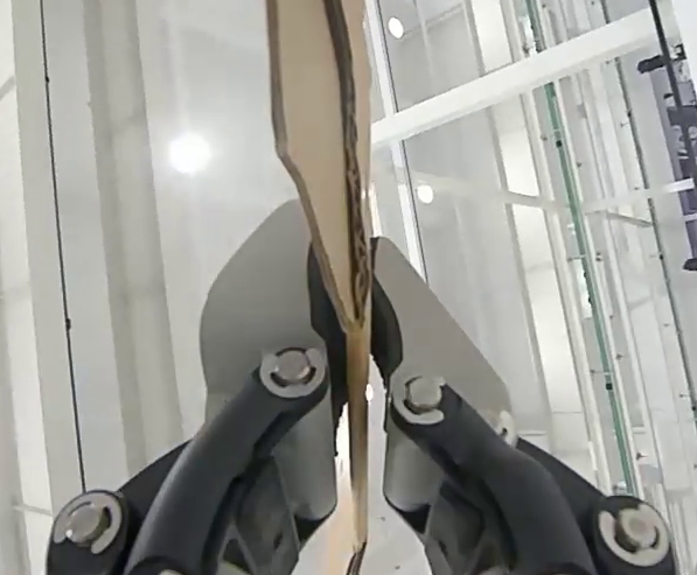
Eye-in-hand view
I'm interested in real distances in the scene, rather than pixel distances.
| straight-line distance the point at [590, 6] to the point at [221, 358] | 7.06 m |
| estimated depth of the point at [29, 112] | 3.92 m |
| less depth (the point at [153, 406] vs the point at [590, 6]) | the point at [153, 406] |
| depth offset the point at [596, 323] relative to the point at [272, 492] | 5.70 m |
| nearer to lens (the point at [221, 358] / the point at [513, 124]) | the point at [221, 358] |
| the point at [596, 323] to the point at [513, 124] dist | 2.27 m |
